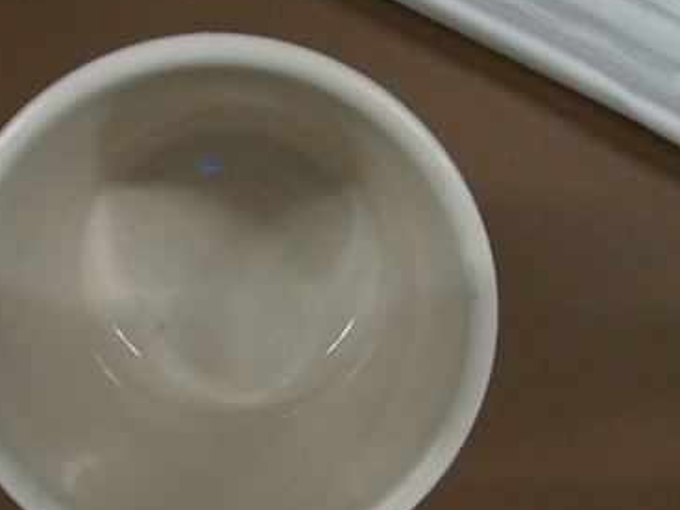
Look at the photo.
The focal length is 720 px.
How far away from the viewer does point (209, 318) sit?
I'd say 201 mm.
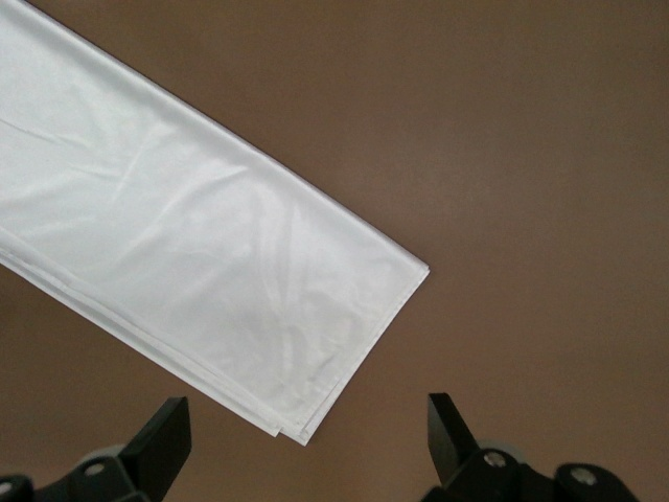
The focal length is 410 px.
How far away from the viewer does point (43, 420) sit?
I'd say 641 mm.
